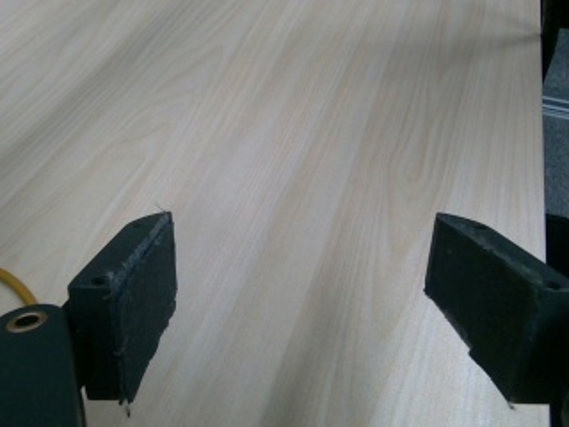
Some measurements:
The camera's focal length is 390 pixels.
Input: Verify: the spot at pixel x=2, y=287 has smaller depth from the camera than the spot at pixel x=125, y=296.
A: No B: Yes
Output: A
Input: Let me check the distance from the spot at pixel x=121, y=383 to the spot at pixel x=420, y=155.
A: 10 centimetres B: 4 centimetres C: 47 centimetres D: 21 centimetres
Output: D
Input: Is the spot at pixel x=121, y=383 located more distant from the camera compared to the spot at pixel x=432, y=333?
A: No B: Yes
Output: A
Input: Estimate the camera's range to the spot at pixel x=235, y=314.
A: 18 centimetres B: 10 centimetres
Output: A
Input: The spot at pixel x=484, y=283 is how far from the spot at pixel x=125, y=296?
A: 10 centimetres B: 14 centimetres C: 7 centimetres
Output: C
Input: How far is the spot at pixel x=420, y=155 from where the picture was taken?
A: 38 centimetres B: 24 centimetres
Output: B
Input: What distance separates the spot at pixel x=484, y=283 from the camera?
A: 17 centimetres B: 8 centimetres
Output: B
